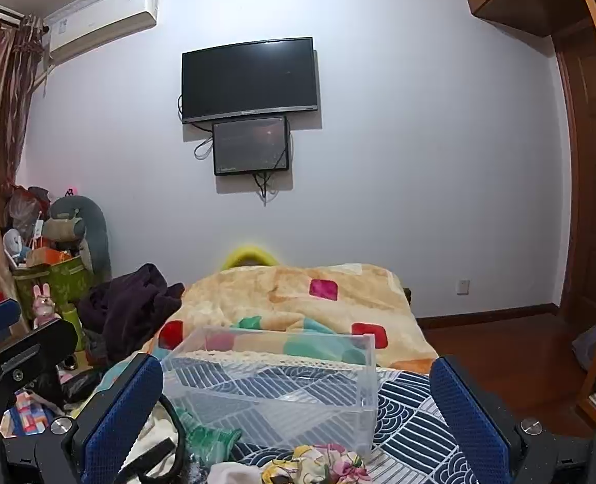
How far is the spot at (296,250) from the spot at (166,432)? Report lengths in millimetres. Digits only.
1517

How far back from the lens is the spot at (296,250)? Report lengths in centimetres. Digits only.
175.2

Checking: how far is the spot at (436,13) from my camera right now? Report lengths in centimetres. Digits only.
146.7

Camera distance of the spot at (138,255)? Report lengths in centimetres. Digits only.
176.7

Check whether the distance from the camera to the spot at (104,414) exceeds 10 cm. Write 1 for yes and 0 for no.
0

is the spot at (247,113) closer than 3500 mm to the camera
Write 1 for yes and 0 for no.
1

